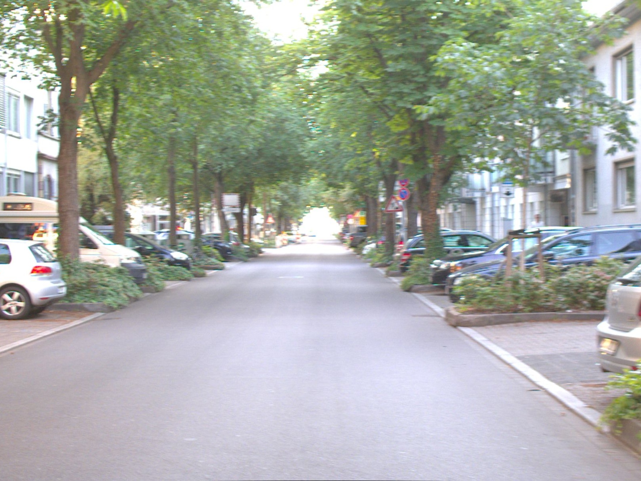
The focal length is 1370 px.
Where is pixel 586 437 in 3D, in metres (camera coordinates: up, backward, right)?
(-1.49, -10.44, 2.02)

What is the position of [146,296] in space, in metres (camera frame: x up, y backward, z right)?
(-1.29, -31.64, -4.01)

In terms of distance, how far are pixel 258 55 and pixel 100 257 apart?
9438 mm

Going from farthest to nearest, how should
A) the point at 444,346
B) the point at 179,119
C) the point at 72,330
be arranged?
the point at 179,119
the point at 72,330
the point at 444,346

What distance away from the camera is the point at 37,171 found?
51.0 m

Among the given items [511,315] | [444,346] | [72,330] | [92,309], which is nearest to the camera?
[444,346]

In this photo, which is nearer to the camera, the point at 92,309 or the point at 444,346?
the point at 444,346

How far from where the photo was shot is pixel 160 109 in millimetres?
40536

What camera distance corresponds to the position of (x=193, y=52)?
33.8 m

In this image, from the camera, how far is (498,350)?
1805cm

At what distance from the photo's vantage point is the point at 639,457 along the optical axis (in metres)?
9.56

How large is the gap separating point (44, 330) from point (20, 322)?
2389 mm

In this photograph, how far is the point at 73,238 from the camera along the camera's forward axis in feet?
97.5

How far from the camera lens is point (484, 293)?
2238 cm

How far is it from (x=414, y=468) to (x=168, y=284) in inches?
1084

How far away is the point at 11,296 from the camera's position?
25387 millimetres

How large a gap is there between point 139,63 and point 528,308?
13.7 m

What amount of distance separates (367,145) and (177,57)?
2750 centimetres

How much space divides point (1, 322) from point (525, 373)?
1252cm

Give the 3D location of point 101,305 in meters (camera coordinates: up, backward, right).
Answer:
(-1.30, -27.72, -4.43)

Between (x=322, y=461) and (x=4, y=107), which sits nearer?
(x=322, y=461)

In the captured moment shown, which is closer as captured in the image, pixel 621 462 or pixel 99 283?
pixel 621 462

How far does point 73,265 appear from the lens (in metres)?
29.3
